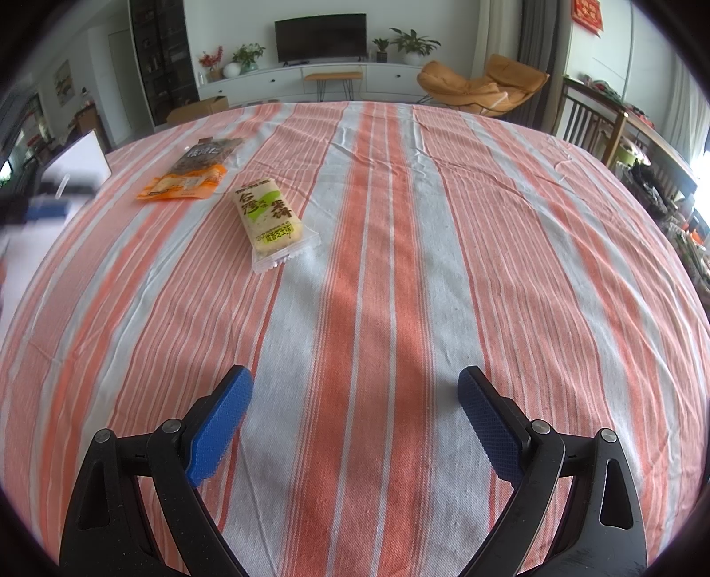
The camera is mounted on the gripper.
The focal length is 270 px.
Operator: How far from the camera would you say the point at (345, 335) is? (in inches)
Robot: 5.3 in.
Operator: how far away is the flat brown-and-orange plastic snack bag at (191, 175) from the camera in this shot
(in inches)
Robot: 8.9 in.
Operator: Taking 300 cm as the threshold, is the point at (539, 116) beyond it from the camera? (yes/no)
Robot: No.
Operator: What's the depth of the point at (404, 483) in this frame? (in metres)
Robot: 0.094 m.
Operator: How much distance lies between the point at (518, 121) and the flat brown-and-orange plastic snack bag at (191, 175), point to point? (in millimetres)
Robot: 2403 mm.
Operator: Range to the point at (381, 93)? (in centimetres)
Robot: 196.1 cm.
